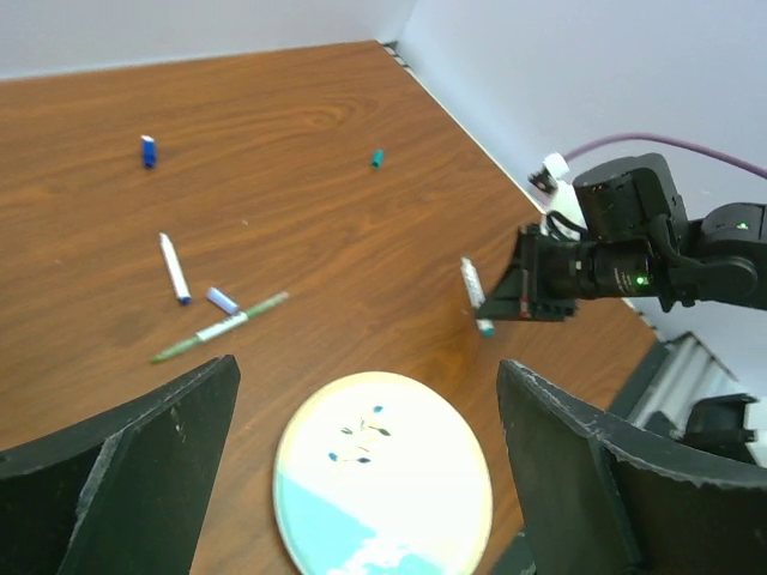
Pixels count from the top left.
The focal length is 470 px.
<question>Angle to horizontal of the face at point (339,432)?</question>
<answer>about 1 degree</answer>
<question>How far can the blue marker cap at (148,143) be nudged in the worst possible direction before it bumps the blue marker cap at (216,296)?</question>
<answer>about 0.167 m</answer>
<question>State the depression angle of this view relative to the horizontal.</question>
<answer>about 50 degrees</answer>
